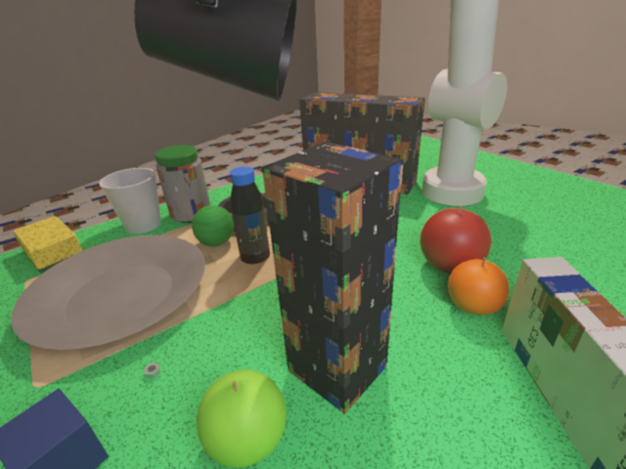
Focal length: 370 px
From where the picture was taken, pixel (349,357) is about 288 mm away.
The z-distance from the camera to the jar near (182,182) is 582 mm.
The Euclidean distance from the ball near (212,226) to the plate near (108,292) measures 153 mm.
